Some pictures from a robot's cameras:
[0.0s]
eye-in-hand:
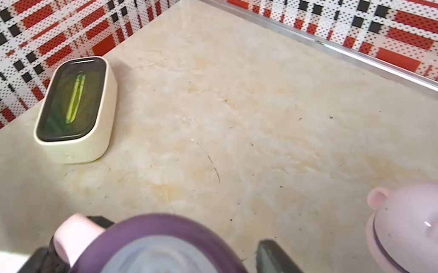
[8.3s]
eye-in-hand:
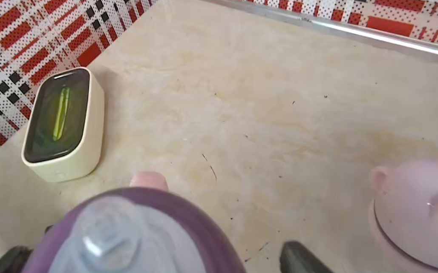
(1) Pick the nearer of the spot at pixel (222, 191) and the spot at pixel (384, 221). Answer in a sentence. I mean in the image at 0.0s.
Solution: Of the spot at pixel (384, 221) and the spot at pixel (222, 191), the one nearer the lens is the spot at pixel (384, 221).
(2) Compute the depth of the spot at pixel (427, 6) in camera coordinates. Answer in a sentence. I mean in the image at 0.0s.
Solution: Relative to the camera, the spot at pixel (427, 6) sits at a depth of 0.536 m.
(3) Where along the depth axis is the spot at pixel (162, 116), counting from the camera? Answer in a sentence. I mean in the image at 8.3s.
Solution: Measured from the camera, the spot at pixel (162, 116) is 0.521 m away.
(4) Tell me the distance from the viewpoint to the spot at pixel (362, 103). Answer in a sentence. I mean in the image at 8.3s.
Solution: From where the picture was taken, the spot at pixel (362, 103) is about 0.496 m away.
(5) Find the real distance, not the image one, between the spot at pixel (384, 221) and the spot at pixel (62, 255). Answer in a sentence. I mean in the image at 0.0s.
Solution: The spot at pixel (384, 221) and the spot at pixel (62, 255) are 0.260 m apart.
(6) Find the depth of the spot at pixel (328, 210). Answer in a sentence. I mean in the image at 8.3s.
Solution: Measured from the camera, the spot at pixel (328, 210) is 0.418 m away.
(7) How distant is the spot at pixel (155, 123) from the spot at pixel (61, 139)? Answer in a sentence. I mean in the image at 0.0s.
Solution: Taking depth into account, the spot at pixel (61, 139) and the spot at pixel (155, 123) are 0.173 m apart.
